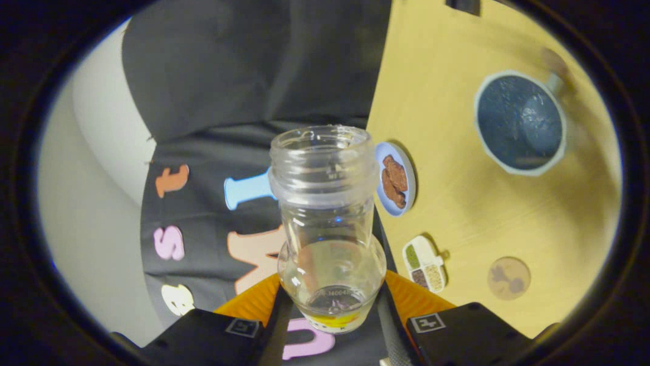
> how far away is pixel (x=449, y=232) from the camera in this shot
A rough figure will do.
about 32 cm
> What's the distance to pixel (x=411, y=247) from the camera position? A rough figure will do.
about 44 cm
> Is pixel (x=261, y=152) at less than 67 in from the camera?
yes
